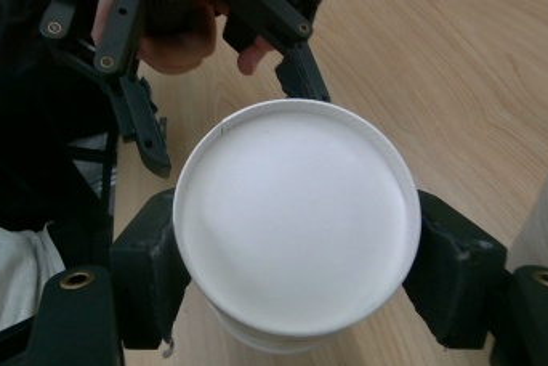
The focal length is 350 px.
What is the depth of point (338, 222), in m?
0.078
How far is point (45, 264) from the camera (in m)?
0.311
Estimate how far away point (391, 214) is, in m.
0.078
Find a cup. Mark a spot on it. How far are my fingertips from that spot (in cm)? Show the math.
Where the fingertips would meet: pixel (289, 212), depth ≈ 11.2 cm
Cup: pixel (295, 217), depth ≈ 7.8 cm
Ahead = object depth - fingertip depth = 7.8 - 11.2 = -3.4 cm
Right of the fingertips ≈ -0.1 cm
Down from the fingertips ≈ -0.1 cm
Distance = √(ahead² + right² + down²) = √((-3.4)² + (-0.1)² + (-0.1)²) = 3.4 cm
